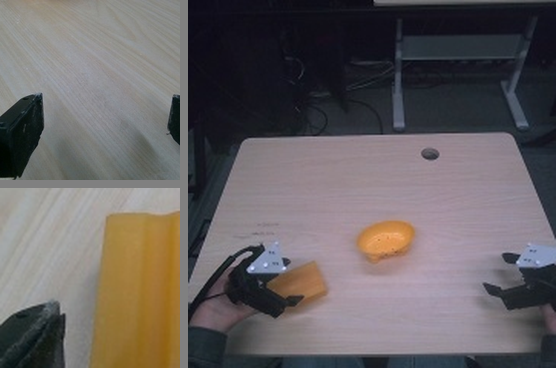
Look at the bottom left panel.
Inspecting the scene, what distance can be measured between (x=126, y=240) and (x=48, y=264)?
54 mm

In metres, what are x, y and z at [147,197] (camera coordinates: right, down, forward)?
(0.027, -0.037, 0.176)

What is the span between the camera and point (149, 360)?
0.379 ft

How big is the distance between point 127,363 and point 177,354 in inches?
0.61

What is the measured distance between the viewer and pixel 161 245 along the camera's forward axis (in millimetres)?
129

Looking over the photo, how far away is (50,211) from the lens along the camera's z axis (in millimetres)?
188

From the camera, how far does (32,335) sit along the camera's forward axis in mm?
83

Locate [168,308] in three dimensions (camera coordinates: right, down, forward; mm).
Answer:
(25, 10, 120)

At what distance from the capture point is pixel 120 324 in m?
0.122

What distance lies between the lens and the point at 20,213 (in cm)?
19.2

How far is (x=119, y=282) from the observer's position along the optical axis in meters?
0.128

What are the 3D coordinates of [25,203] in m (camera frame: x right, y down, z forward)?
(-0.029, -0.035, 0.194)

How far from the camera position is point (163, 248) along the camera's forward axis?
5.04 inches

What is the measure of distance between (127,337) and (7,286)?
0.251 ft

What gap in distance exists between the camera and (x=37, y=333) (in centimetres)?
8.4
